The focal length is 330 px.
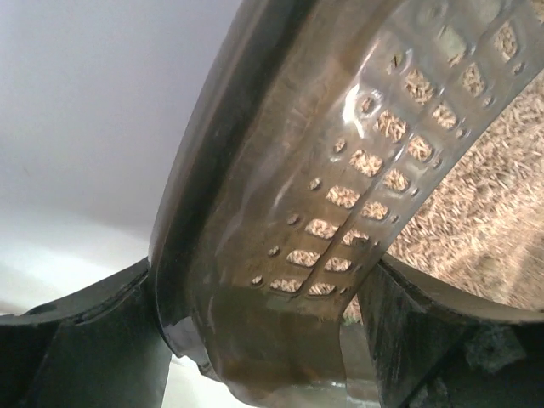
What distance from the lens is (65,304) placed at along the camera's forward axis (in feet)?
0.251

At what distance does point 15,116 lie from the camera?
0.361ft

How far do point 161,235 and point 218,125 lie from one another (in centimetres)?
3.2

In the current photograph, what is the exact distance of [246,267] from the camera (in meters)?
0.093

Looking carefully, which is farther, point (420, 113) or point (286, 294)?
point (286, 294)

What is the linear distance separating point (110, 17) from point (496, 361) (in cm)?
13.4

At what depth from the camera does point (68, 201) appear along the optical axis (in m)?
0.131

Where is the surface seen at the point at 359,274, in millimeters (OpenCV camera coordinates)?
(28, 23, 110)

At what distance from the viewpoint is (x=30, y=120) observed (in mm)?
112

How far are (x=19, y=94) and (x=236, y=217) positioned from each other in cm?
8.8

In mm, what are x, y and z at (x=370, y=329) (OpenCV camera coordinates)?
(35, 46, 121)

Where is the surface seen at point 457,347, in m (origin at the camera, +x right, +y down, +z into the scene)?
(0.036, 0.028, 0.064)

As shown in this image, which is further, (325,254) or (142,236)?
(142,236)

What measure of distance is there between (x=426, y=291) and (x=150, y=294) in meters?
0.078

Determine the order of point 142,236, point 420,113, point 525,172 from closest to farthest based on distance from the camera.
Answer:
point 420,113
point 142,236
point 525,172

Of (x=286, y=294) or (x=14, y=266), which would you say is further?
(x=14, y=266)

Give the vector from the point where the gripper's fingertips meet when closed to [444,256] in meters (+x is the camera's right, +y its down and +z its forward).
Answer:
(0.106, 0.013, 0.050)

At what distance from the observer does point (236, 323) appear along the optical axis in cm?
10.4

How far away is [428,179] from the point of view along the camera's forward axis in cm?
9.1

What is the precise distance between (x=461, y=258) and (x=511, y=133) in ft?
0.268

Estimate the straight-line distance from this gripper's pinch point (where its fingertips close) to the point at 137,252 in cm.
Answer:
6.2

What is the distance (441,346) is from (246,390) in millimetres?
66

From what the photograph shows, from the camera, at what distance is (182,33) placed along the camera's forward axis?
0.113 metres

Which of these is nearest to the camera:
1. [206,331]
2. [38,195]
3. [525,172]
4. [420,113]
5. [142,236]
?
[420,113]

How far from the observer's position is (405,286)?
90mm

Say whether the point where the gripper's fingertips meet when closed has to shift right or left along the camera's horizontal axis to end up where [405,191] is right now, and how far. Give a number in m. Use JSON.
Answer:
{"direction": "right", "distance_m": 0.039}

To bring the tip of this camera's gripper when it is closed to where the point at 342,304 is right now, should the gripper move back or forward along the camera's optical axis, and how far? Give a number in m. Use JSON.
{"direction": "back", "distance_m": 0.031}
